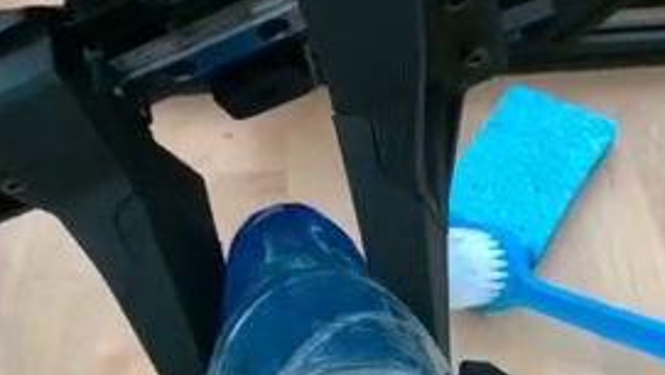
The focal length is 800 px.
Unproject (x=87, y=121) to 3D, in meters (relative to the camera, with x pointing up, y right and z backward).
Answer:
(0.011, -0.043, -0.135)

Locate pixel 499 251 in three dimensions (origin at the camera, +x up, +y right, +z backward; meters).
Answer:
(-0.029, 0.074, -0.364)

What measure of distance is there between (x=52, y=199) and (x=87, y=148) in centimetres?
1.3

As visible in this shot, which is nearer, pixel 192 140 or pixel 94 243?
pixel 94 243

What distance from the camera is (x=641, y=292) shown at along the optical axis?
0.392m

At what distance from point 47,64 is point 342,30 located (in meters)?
0.050

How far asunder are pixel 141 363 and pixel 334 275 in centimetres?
27.9

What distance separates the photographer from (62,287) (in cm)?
40.0

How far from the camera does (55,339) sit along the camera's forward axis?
0.379 m

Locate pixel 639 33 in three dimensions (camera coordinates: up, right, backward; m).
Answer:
(0.090, 0.180, -0.497)

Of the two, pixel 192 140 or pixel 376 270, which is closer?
pixel 376 270

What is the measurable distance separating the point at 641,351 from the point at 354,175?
28.8cm

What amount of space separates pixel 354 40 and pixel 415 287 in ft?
0.133

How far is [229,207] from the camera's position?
434mm

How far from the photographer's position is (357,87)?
0.130 meters

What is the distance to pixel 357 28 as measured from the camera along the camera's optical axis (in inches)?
5.05

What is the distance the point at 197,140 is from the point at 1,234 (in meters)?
0.124

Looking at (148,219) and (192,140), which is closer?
(148,219)

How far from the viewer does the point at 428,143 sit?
134 millimetres

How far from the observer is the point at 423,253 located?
0.420 ft

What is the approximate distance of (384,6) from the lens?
0.127m
